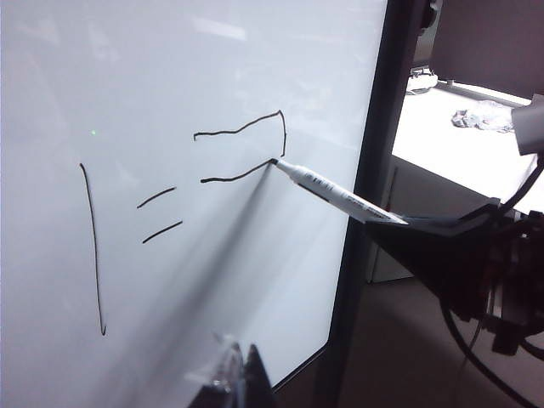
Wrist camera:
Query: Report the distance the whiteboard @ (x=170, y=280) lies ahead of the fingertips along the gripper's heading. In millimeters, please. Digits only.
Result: 159
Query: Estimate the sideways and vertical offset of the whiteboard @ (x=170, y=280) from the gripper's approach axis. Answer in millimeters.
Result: left: 73, then down: 110
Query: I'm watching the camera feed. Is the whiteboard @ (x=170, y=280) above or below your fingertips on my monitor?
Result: above
